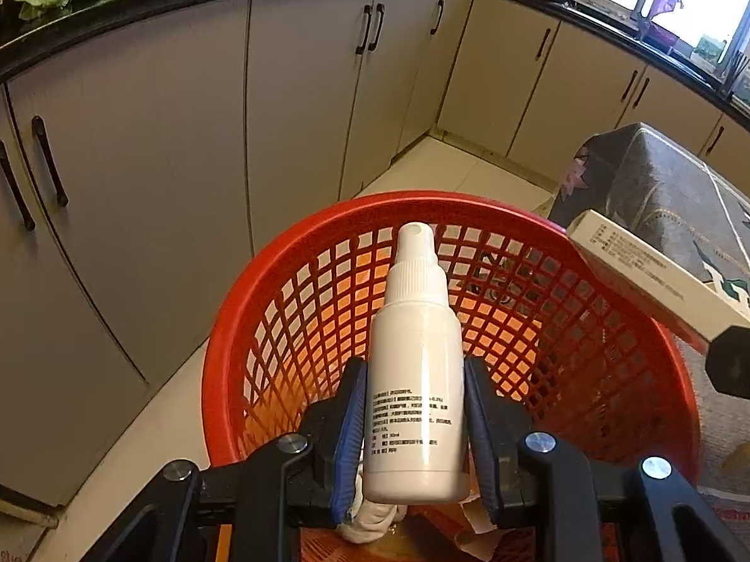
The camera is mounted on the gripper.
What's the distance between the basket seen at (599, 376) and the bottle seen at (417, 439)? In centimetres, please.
The vector from the basket seen at (599, 376) to the bottle seen at (417, 439) has a length of 14.2 cm.
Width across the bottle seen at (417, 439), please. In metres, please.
In reality, the bottle seen at (417, 439) is 0.027 m wide.
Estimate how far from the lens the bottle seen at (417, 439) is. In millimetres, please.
From the viewpoint of this photo, the bottle seen at (417, 439) is 92 mm away.
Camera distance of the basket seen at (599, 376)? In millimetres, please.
The estimated depth of the basket seen at (599, 376) from the camera is 191 mm.
